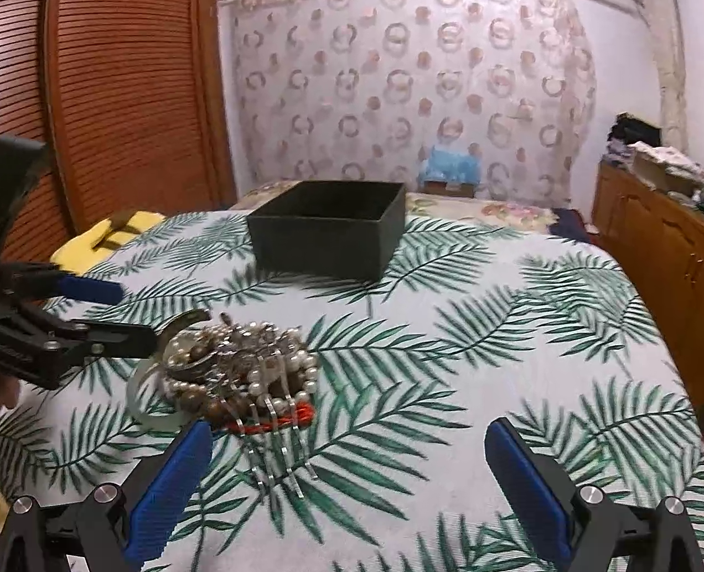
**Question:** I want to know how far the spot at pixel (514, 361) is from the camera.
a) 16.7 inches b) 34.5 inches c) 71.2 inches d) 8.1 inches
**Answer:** d) 8.1 inches

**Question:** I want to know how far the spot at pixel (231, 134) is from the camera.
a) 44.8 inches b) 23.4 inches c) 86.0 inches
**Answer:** c) 86.0 inches

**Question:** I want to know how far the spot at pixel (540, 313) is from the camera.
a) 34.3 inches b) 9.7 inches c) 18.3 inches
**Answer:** b) 9.7 inches

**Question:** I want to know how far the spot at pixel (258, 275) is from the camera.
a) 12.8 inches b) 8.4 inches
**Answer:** a) 12.8 inches

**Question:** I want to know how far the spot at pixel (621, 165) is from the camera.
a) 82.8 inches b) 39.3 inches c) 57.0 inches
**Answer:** c) 57.0 inches

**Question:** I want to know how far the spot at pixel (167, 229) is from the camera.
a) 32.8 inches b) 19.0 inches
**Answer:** b) 19.0 inches

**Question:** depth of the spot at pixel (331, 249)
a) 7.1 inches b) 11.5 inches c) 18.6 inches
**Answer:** b) 11.5 inches

